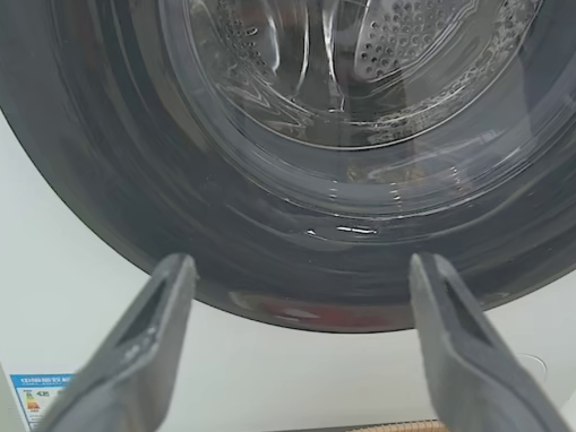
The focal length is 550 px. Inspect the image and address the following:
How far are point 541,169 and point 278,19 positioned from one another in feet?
0.730

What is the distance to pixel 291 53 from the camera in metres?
0.409

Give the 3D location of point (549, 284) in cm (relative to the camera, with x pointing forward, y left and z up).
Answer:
(45.6, -22.0, -5.8)

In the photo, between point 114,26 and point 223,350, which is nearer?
point 114,26

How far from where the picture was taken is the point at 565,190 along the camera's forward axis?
416 millimetres

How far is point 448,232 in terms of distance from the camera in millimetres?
437

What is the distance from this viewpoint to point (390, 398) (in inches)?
23.74

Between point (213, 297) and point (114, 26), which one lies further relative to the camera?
point (213, 297)

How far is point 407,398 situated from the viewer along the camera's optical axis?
605 mm

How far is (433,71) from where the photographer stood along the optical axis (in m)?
0.425

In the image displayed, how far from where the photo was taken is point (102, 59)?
33.3 centimetres

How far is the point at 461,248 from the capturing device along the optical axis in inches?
17.32

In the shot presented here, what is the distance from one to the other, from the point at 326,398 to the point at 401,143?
297 millimetres

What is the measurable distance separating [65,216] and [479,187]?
31.9cm

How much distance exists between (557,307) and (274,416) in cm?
31.5

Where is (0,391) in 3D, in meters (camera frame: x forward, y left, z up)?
(0.587, 0.311, -0.191)

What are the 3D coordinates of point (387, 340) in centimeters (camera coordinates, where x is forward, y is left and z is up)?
(53.6, -9.9, -12.3)

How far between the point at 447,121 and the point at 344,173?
0.090 metres

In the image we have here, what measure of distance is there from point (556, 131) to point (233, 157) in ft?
0.784

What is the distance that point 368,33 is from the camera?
1.340 feet
